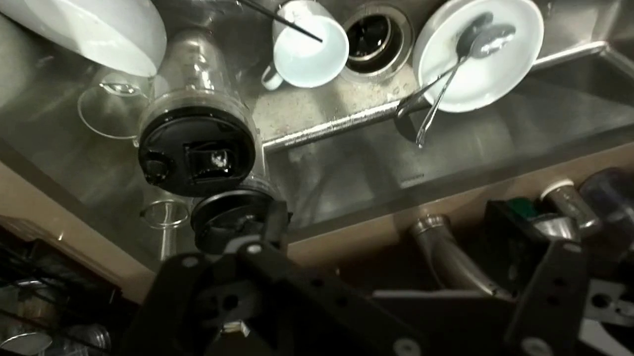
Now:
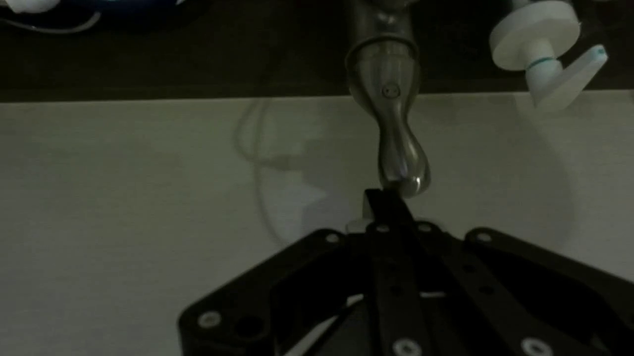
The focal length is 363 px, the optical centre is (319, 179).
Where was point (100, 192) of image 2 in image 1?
out of view
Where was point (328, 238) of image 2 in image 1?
on the gripper
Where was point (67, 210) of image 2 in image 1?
out of view
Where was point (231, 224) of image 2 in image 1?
out of view
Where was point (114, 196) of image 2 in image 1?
out of view
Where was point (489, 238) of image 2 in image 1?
on the gripper
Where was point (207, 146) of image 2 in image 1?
out of view
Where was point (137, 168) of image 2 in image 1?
out of view
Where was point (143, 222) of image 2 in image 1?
out of view
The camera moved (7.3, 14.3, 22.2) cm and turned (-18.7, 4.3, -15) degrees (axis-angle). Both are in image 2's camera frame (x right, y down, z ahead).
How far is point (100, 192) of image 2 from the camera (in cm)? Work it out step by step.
Match in image 1: out of view, so can't triangulate
Depth ≈ 32.7 cm
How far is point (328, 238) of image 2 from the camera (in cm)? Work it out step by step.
Match in image 1: it moves with the camera, so can't triangulate
Depth ≈ 11.9 cm
